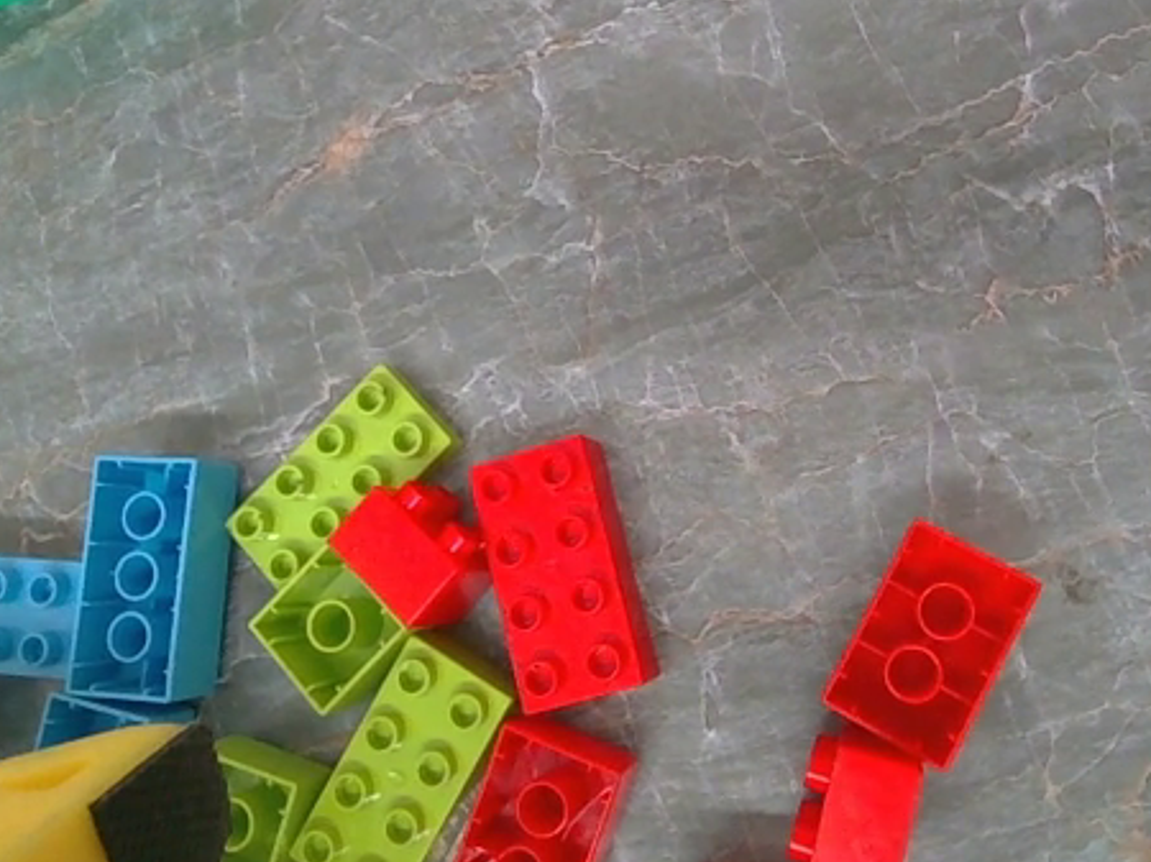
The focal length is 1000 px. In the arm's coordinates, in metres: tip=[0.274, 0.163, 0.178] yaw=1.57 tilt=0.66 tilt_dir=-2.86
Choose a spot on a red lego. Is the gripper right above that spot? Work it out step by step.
Red lego: at (942, 622)
Spot straight below the gripper: (828, 647)
Offset right in the image ≈ 0.028 m
Offset up in the image ≈ 0.008 m
Image right, in the arm's axes = (cos(yaw), sin(yaw)) = (cos(1.57), sin(1.57)) = (0.001, 1.000)
Image up, in the arm's axes = (-sin(yaw), cos(yaw)) = (-1.000, 0.001)
Move = offset right × image right + offset up × image up = 0.028 × (0.001, 1.000) + 0.008 × (-1.000, 0.001) = (-0.008, 0.028) m
New position = tip + move = (0.274, 0.163) + (-0.008, 0.028) = (0.266, 0.191) m
Distance to move = √((-0.008)² + 0.028²) = 0.029 m
Lined up (within 0.02 m)? 0.029 ≥ 0.02, so no
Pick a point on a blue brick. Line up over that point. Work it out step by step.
Blue brick: at (157, 543)
Spot straight below the gripper: (828, 647)
Offset right in the image ≈ -0.178 m
Offset up in the image ≈ 0.026 m
Image right, in the arm's axes = (cos(yaw), sin(yaw)) = (cos(1.57), sin(1.57)) = (0.001, 1.000)
Image up, in the arm's axes = (-sin(yaw), cos(yaw)) = (-1.000, 0.001)
Move = offset right × image right + offset up × image up = -0.178 × (0.001, 1.000) + 0.026 × (-1.000, 0.001) = (-0.026, -0.178) m
New position = tip + move = (0.274, 0.163) + (-0.026, -0.178) = (0.248, -0.015) m
Distance to move = √((-0.026)² + (-0.178)²) = 0.180 m
Lined up already (within 0.02 m)? 0.180 ≥ 0.02, so no
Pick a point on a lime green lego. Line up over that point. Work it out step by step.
Lime green lego: at (413, 755)
Spot straight below the gripper: (828, 647)
Offset right in the image ≈ -0.102 m
Offset up in the image ≈ -0.026 m
Image right, in the arm's axes = (cos(yaw), sin(yaw)) = (cos(1.57), sin(1.57)) = (0.001, 1.000)
Image up, in the arm's axes = (-sin(yaw), cos(yaw)) = (-1.000, 0.001)
Move = offset right × image right + offset up × image up = -0.102 × (0.001, 1.000) + (-0.026) × (-1.000, 0.001) = (0.026, -0.102) m
New position = tip + move = (0.274, 0.163) + (0.026, -0.102) = (0.300, 0.061) m
Distance to move = √(0.026² + (-0.102)²) = 0.105 m
Lined up already (within 0.02 m)? 0.105 ≥ 0.02, so no
